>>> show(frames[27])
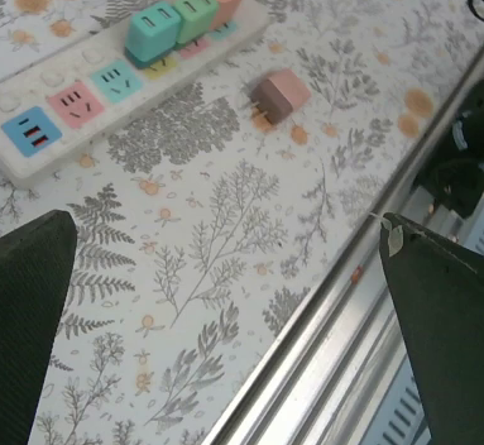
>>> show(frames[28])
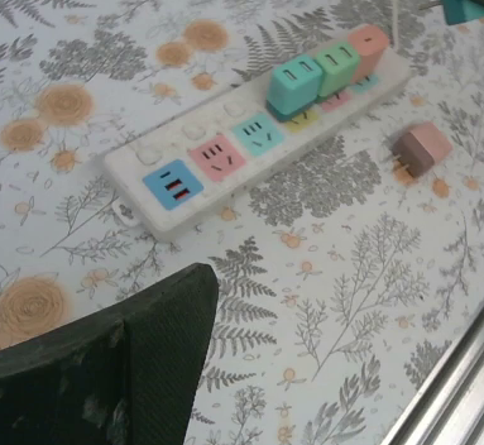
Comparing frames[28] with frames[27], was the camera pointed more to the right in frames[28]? no
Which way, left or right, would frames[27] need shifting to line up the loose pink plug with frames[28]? right
